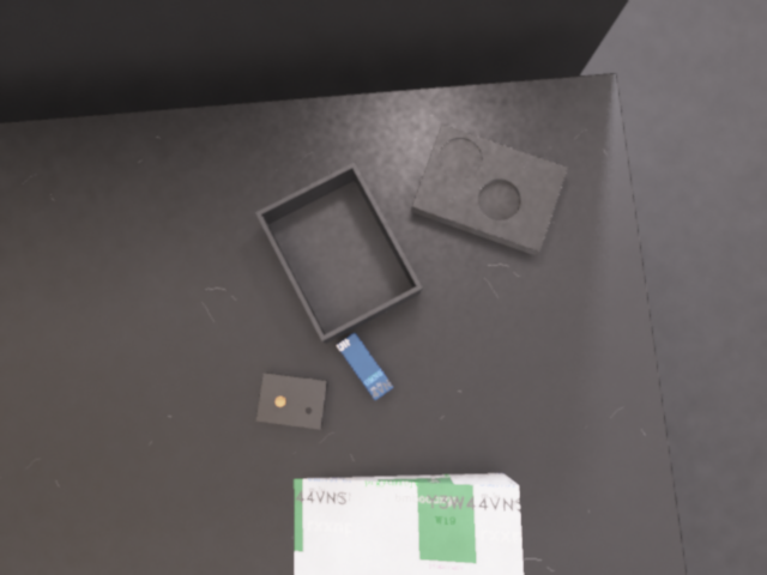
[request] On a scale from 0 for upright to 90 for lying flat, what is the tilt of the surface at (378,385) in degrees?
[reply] 90
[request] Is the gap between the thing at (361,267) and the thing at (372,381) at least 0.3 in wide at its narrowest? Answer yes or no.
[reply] no
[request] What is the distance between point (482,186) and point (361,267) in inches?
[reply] 5.8
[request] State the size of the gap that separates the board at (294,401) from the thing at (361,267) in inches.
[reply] 1.4
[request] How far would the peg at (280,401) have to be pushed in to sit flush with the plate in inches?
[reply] 0.3
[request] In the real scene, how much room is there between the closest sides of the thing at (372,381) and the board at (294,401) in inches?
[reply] 1.1
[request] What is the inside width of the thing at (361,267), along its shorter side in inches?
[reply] 3.9
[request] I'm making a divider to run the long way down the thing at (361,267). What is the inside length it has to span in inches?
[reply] 5.2
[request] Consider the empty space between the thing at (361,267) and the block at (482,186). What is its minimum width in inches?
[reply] 1.3
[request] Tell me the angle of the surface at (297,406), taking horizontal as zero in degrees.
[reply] 0
